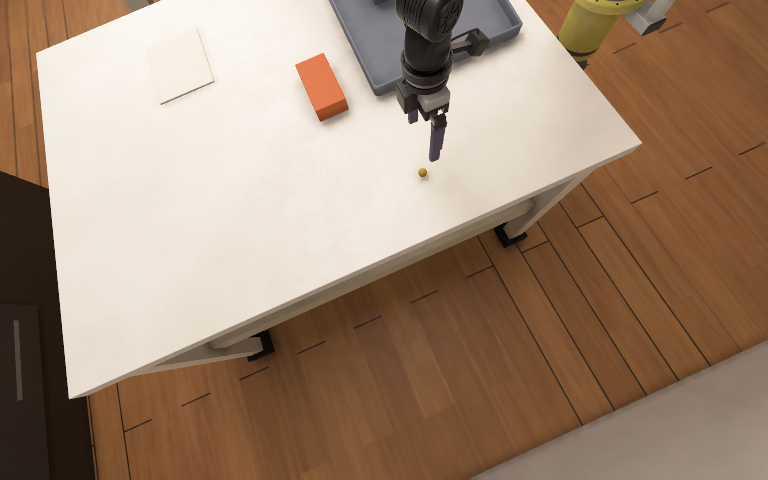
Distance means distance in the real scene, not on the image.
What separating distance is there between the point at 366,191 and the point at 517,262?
0.968m

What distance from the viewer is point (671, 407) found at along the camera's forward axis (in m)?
1.064

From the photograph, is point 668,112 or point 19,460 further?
point 668,112

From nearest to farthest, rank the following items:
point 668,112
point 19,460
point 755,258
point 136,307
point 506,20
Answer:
point 136,307 → point 506,20 → point 19,460 → point 755,258 → point 668,112

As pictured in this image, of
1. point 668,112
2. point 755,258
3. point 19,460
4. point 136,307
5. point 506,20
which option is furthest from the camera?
point 668,112

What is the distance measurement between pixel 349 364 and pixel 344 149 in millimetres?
977

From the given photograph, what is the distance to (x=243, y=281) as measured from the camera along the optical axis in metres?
0.677

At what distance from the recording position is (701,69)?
1.563 meters

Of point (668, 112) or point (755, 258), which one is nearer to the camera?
point (755, 258)

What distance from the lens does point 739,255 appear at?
130.8 cm

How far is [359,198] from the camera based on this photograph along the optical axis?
70.3cm

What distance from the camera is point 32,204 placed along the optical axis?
5.115 feet

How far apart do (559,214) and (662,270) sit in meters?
0.470

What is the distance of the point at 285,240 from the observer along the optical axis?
69.3 cm

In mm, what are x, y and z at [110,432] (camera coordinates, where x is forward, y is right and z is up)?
(1369, -1223, -861)

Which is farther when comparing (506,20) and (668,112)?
(668,112)

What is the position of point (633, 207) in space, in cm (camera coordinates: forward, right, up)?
(140.8, 114.8, 14.9)

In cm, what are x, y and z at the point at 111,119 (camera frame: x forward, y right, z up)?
(84.3, -75.1, 33.2)

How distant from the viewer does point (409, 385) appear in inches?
51.13

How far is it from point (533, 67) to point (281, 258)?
759mm

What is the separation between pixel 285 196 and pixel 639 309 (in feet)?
4.857

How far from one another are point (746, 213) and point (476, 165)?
1.537 meters

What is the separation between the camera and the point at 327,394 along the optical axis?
1.321 meters
